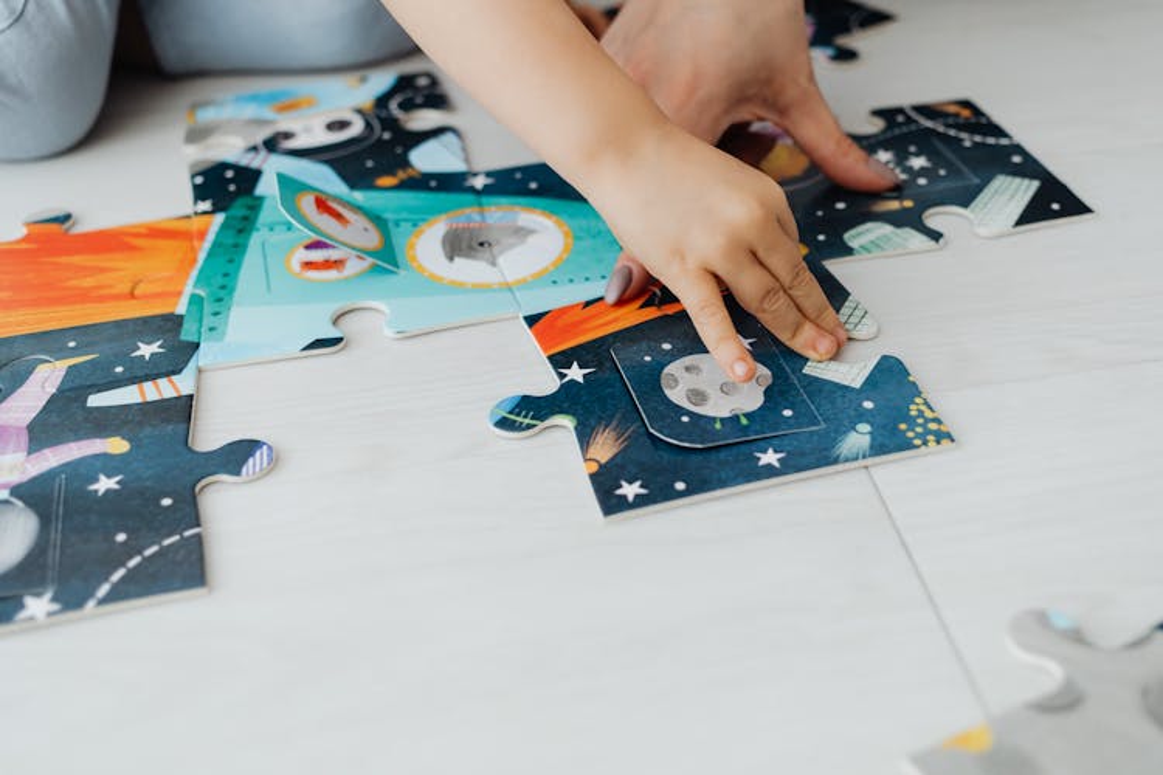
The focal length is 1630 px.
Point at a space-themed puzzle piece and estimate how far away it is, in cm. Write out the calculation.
Location: (704, 414)
Edge pixels: (500, 402), (949, 433)
Apparent span = √((949 - 500)² + (433 - 402)²) = 450 px
Physical span ≈ 15.5 cm
Depth = focal length · physical span / apparent span = 1630 · 15.5 / 450 = 56.1 cm
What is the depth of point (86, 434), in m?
0.557
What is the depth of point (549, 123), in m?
0.563
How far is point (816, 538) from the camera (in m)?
0.527
